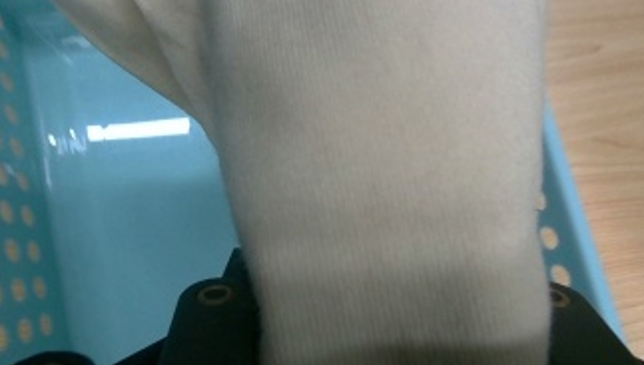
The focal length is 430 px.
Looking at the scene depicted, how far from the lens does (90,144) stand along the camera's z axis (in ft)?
0.686

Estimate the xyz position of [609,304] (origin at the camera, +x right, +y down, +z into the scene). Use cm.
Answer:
(10.1, 4.3, 15.2)

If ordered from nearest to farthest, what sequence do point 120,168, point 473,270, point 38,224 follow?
point 473,270, point 38,224, point 120,168

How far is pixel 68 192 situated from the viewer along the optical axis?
0.203 metres

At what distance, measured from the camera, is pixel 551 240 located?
167mm

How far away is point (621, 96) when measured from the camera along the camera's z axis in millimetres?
272

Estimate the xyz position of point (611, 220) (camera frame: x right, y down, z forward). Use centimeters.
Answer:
(17.0, 2.2, 25.5)

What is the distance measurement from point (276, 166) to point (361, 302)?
2.4cm

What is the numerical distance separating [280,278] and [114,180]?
0.170m

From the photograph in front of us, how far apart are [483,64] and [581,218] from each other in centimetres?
12.1

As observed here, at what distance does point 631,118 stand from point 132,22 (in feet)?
0.968

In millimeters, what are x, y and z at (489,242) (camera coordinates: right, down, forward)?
(24, 9, 62)

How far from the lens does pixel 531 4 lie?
2.66 inches

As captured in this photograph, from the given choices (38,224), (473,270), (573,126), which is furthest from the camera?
(573,126)

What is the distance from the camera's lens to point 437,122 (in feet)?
0.204

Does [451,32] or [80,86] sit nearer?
[451,32]

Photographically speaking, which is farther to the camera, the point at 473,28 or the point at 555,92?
the point at 555,92

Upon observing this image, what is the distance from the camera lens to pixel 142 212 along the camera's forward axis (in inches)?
8.18

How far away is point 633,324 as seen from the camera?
0.245 m

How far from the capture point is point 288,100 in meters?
0.065

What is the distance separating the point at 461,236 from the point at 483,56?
0.026 metres

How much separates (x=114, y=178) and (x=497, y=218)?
193 millimetres

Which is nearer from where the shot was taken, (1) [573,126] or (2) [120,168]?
(2) [120,168]
